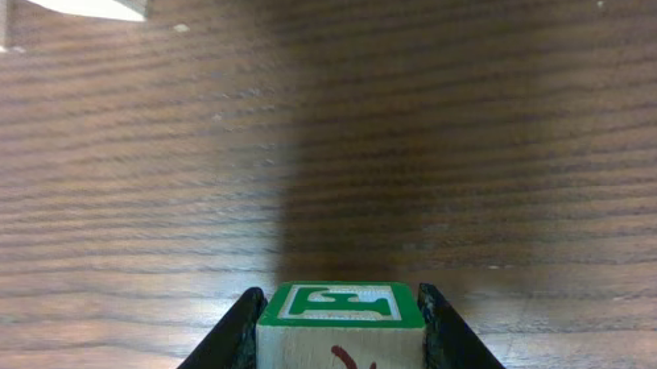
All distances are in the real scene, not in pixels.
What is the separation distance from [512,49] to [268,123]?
0.06 meters

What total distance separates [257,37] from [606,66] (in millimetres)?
87

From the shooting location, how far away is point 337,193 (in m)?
0.11

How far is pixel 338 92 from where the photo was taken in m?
0.11

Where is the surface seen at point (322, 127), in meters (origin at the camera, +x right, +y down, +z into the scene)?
(-0.002, -0.015, 0.112)

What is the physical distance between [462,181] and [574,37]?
44 mm

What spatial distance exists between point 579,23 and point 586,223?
0.160ft

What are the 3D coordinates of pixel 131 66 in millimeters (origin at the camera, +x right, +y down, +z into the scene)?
(-55, -33, 118)

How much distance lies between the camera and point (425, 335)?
3.02 inches

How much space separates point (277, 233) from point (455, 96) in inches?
2.30

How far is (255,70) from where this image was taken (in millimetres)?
113

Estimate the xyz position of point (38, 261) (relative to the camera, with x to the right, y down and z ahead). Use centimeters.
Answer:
(-8.6, 2.3, 12.8)

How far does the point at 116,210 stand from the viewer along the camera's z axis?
0.12m

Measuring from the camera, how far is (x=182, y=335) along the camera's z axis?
0.12m

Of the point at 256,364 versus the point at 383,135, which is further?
the point at 383,135

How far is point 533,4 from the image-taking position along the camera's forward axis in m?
0.10

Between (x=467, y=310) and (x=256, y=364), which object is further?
(x=467, y=310)

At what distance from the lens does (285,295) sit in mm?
91

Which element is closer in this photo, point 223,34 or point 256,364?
point 256,364

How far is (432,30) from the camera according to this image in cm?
10.6

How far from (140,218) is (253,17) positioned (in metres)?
0.06
